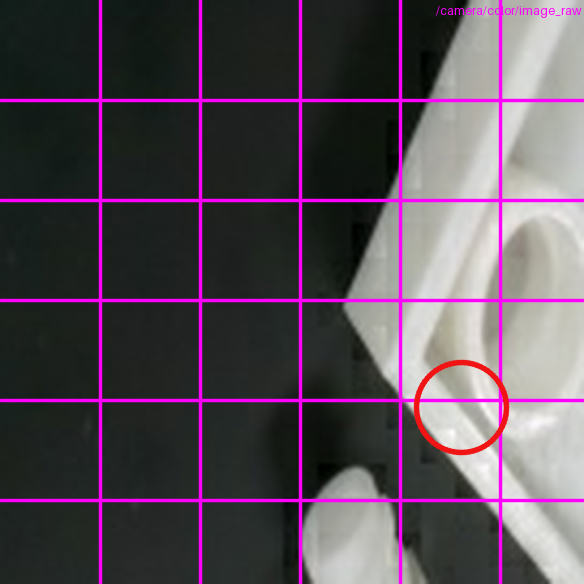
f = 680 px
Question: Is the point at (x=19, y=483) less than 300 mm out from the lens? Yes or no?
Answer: Yes

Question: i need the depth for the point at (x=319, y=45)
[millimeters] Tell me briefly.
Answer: Roughly 159 mm.

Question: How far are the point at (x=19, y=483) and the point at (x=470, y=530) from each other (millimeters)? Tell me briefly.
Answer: 116 mm

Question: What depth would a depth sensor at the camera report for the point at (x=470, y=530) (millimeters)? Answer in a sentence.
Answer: I'd say 185 mm.

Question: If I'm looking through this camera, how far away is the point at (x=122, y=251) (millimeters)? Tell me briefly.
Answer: Estimated at 157 mm.

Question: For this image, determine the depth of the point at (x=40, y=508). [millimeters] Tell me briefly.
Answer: Maybe 161 mm.

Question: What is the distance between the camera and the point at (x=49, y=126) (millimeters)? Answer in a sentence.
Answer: I'd say 150 mm.

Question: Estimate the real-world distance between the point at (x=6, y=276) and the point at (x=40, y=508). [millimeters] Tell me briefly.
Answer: Straight line: 32 mm.

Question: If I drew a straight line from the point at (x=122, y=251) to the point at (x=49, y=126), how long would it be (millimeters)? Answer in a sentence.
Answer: My estimate is 21 mm.

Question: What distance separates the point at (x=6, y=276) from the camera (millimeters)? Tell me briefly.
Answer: 153 mm from the camera.

